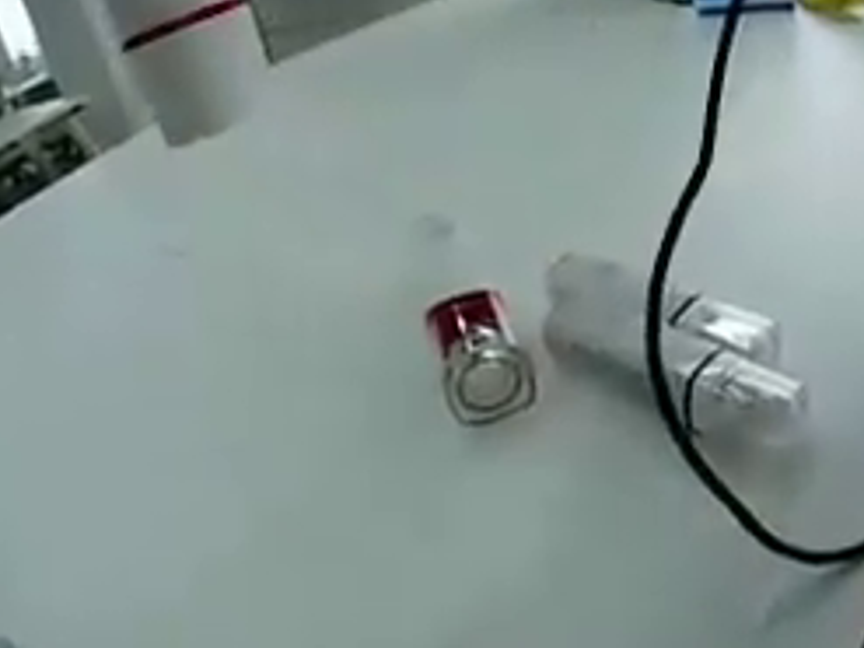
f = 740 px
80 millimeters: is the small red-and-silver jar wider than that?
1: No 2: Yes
1

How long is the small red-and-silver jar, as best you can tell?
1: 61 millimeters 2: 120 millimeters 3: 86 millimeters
1

